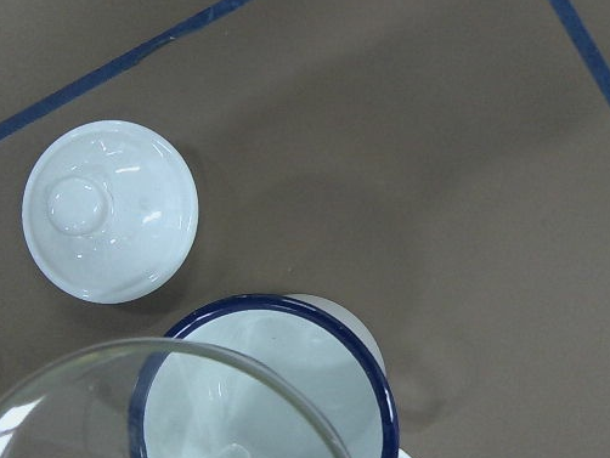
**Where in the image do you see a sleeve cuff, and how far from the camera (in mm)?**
I can't see the sleeve cuff here.

